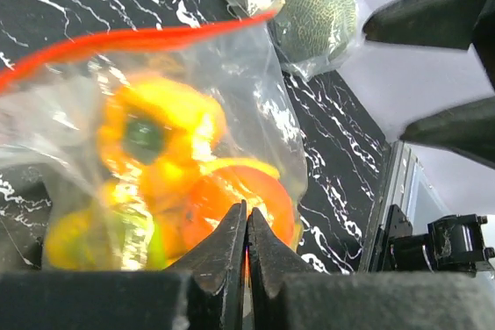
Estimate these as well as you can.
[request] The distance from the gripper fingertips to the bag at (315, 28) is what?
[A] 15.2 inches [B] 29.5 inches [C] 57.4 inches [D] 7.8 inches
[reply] A
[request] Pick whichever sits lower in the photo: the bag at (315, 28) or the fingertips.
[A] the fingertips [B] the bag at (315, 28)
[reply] A
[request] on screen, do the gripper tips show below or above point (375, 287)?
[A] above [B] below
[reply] A
